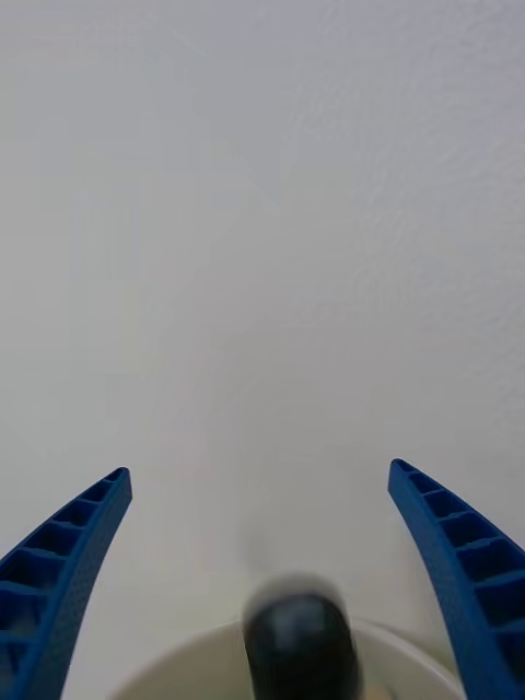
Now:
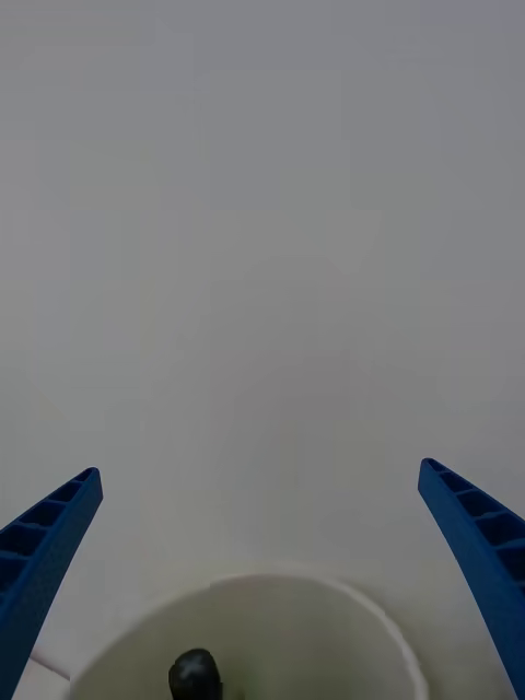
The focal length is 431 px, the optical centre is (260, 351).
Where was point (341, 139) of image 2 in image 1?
out of view
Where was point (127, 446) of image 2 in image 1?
[93, 450]
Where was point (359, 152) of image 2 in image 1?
out of view
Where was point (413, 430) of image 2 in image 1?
out of view
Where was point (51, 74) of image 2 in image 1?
out of view
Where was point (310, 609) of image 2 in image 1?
[364, 686]
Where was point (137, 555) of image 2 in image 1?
[111, 589]
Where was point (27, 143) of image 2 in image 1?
out of view
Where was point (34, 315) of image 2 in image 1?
out of view
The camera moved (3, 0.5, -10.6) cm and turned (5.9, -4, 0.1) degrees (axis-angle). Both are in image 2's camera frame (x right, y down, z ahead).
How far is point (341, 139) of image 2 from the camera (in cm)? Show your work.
Same point in image 1: out of view, so can't triangulate
Estimated depth ≈ 22.7 cm
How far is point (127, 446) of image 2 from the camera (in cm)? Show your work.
Same point in image 1: (93, 450)
Lens distortion: small
With the camera's turn undone = (93, 450) rotated by (-5.9, 4, -0.1) degrees = (123, 495)
Disparity in y = 495 − 446 = 49 px
Pixels from centre = 495 − 351 = 144 px
Depth = (focal length × move down − pixels from centre × move ahead) / disparity = (431 × 0.5 − 144 × (-10.6)) / 49 = (215.5 − (-1526.4)) / 49 = 1741.9 / 49 = 35.5 cm
